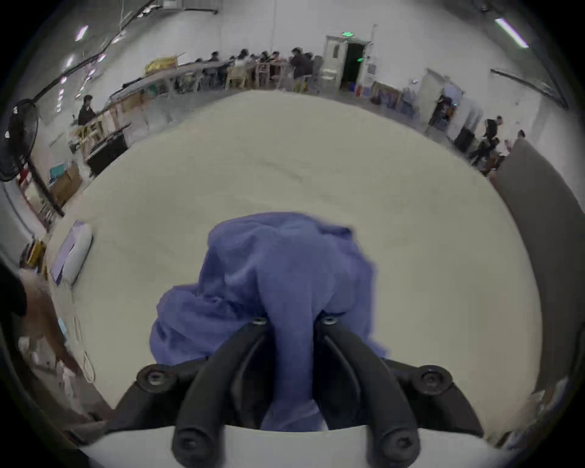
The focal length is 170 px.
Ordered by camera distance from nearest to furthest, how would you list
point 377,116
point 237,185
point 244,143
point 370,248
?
point 370,248 → point 237,185 → point 244,143 → point 377,116

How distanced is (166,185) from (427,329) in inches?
20.20

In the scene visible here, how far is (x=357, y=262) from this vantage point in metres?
0.184

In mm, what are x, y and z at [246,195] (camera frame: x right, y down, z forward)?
(-76, -66, 278)

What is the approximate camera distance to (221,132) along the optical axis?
1.424 feet

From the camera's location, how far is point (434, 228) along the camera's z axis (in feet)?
0.930

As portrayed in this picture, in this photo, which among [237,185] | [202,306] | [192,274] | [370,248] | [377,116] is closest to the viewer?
[202,306]

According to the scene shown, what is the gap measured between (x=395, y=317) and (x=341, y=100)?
16.459 ft

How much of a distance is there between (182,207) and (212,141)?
0.258m

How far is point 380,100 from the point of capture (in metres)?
4.032

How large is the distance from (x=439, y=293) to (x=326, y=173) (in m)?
0.307

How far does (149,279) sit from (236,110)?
0.722 meters

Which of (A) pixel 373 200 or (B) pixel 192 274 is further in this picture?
(A) pixel 373 200

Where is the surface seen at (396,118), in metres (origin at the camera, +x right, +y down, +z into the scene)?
(2.777, -3.124, 3.425)

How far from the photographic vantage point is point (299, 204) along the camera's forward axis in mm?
275

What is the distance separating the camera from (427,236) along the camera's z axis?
268 mm

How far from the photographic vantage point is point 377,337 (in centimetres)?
16.7

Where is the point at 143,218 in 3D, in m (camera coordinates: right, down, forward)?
(-0.261, -0.028, 0.230)

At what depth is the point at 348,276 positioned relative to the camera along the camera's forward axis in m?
0.170

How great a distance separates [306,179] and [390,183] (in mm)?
201

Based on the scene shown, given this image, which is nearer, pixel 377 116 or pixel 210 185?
pixel 210 185

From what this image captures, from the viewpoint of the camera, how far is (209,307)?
154 mm
